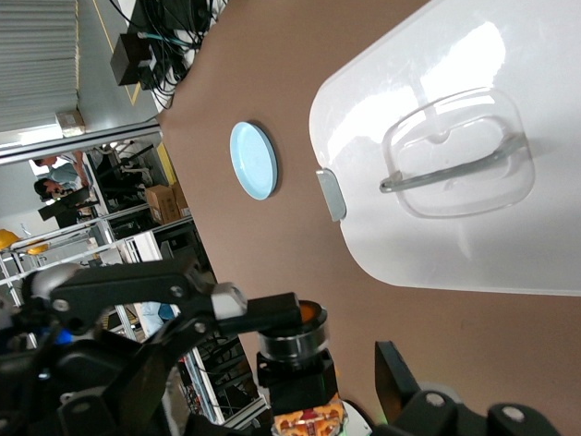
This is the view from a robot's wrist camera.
Measured from the camera, the surface at x=370, y=296 is sixty-eight centimetres away.
Along the camera's viewing axis, the orange switch @ x=293, y=366 is twenty centimetres out.
The 3D distance between the surface at x=467, y=125 and the surface at x=370, y=296 comes to forty-six centimetres.
